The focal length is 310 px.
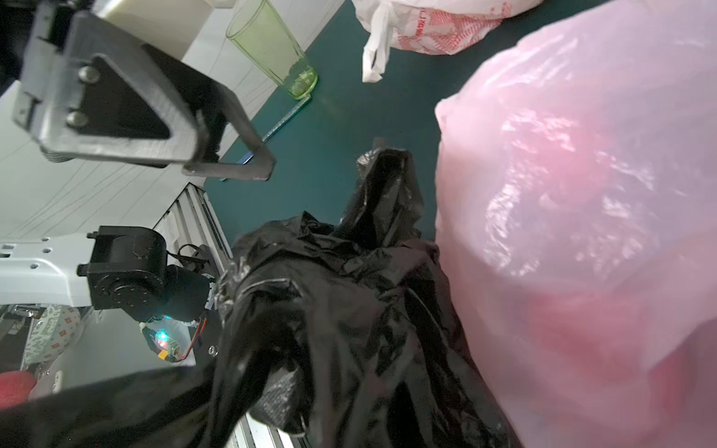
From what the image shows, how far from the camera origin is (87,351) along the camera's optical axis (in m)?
0.557

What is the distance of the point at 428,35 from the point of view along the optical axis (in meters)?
0.344

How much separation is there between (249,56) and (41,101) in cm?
37.0

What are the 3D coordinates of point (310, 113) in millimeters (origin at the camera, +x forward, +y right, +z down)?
(512, -81, -172)

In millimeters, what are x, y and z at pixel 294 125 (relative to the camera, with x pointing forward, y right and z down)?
(522, -111, -158)

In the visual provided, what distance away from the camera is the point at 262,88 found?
0.615 metres

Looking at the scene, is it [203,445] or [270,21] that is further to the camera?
[270,21]

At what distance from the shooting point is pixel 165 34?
156mm

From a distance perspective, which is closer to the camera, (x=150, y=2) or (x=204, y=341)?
(x=150, y=2)

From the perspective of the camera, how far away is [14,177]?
482 mm

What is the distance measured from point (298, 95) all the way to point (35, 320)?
701mm

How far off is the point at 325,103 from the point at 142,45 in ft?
1.231

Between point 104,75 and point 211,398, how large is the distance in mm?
148

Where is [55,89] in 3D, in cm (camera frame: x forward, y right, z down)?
(13.1, -13.7, -5.7)

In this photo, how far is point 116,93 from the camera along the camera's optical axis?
14.0 cm

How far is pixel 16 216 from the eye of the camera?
0.512m

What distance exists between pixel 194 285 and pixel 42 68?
313 mm

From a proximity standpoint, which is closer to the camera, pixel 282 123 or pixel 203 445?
pixel 203 445

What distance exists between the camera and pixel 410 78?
0.421 m

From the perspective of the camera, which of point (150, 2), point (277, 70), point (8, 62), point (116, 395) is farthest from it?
point (277, 70)

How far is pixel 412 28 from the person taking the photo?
0.329 meters

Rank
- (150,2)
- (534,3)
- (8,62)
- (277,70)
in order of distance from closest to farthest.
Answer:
1. (150,2)
2. (8,62)
3. (534,3)
4. (277,70)

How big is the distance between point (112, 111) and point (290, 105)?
44.1 centimetres
